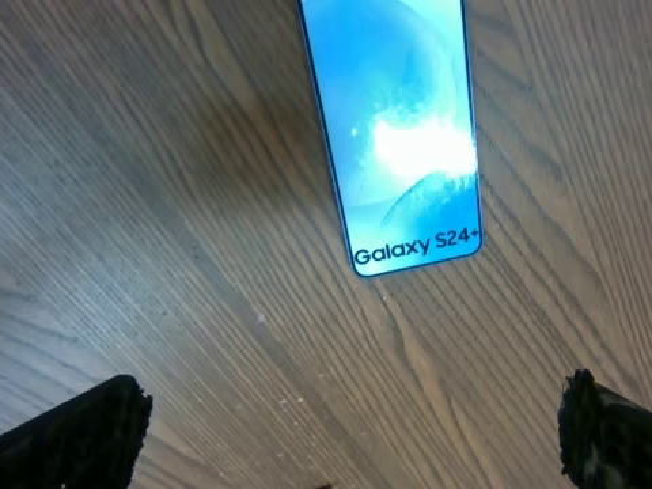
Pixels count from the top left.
Q: Give the horizontal offset in the image from the fingertips to the slim rectangular phone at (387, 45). Roughly is fine.
A: Right: 13 mm.
Q: fingertips to the slim rectangular phone, forward component along the gripper's axis only? Roughly is fine.
A: Roughly 152 mm.
Q: Up-down offset from the TCP line to the slim rectangular phone, per the wrist camera? Roughly is fine.
A: Up: 66 mm.
